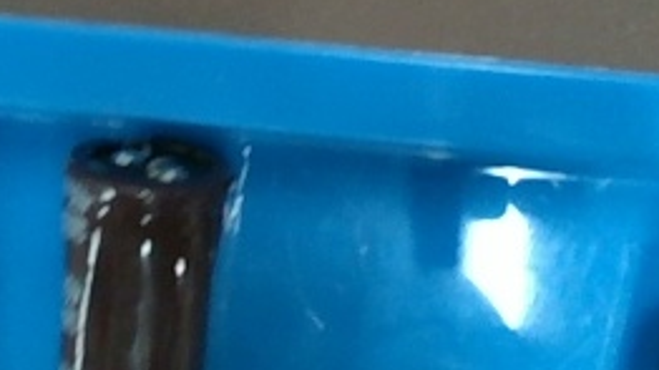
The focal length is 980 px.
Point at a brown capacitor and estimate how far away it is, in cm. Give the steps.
Position in the image: (132, 318)
Edges: (62, 319), (208, 328)
Size in pixels = sqrt((208 - 62)^2 + (328 - 319)^2) = 146 px
Real size ≈ 2.4 cm
Depth = focal length * real size / size in pixels = 980 * 2.4 / 146 = 16.1 cm
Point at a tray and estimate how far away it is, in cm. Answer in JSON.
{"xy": [451, 91], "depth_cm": 14.6}
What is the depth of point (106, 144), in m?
0.169
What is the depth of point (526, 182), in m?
0.179
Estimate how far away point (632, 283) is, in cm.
18.1
